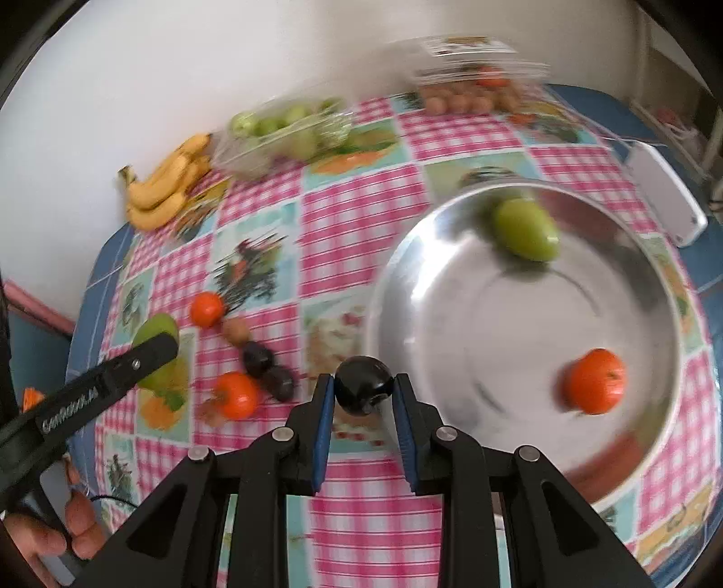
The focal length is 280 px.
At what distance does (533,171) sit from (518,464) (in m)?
0.259

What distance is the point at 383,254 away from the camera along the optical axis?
21.7cm

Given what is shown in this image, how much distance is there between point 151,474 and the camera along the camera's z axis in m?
0.203

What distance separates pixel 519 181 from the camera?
0.169 meters

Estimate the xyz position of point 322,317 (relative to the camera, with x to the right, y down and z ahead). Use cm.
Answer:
(-2.9, 0.5, 21.2)

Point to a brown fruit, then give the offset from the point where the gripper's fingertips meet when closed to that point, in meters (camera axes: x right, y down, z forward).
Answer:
[236, 331], offset (-0.101, -0.020, 0.078)

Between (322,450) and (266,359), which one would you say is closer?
(322,450)

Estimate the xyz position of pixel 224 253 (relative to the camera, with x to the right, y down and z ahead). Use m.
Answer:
(-0.151, -0.063, 0.278)

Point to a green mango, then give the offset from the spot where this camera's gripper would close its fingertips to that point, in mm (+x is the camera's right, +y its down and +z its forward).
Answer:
(527, 229), offset (112, -92, 29)

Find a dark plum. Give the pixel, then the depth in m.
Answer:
[363, 390], 0.113 m

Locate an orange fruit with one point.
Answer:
(595, 381)

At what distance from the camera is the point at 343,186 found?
0.259 meters

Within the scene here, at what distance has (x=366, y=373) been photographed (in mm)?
116

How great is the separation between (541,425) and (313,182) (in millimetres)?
303

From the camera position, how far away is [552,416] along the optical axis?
0.449ft

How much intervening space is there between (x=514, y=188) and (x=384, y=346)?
152 mm

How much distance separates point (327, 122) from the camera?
0.794ft

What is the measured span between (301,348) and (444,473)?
0.159 metres

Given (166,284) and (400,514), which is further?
(166,284)

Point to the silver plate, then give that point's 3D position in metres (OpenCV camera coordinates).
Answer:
(452,317), at (0.063, 0.004, 0.182)

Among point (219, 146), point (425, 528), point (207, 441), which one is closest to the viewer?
point (425, 528)

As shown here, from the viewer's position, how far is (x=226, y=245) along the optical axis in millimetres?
282
